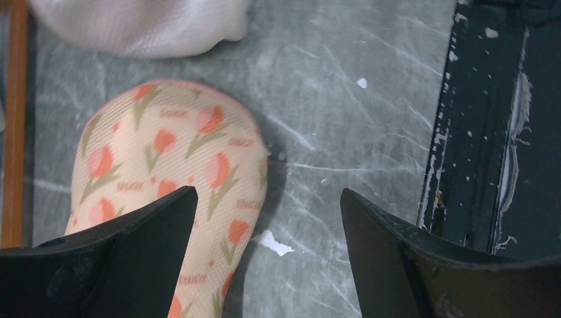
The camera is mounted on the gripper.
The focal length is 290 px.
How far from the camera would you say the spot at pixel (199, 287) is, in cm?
23.4 centimeters
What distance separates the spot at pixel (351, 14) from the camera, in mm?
291 millimeters
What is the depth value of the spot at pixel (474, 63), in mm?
268 millimeters
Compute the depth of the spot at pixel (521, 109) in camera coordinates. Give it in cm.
25.5 centimeters
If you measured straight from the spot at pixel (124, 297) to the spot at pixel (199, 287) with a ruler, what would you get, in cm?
16.7 centimeters
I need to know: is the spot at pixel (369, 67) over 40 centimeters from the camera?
No
